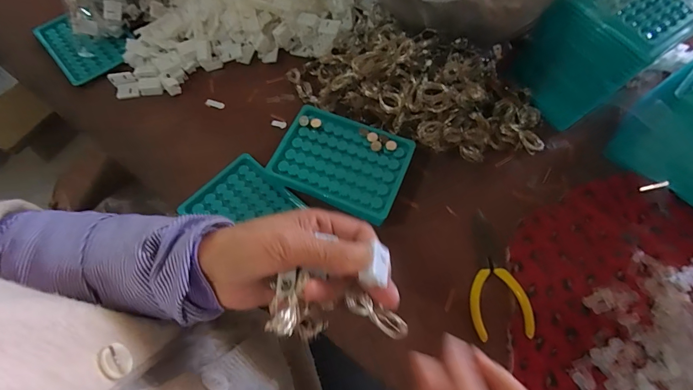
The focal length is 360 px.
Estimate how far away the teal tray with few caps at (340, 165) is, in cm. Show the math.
Opposite edges: (284, 135), (400, 186)
Actual span across the view ≈ 13.2 cm
Span in pixels = √((400 - 284)² + (186 - 135)²) = 127 px
Depth = focal length · actual span / span in pixels = 360 · 13.2 / 127 = 37.4 cm
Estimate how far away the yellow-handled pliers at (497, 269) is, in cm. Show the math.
Opposite edges: (478, 212), (532, 338)
Actual span across the view ≈ 13.0 cm
Span in pixels = √((532 - 478)² + (338 - 212)²) = 137 px
Depth = focal length · actual span / span in pixels = 360 · 13.0 / 137 = 34.2 cm
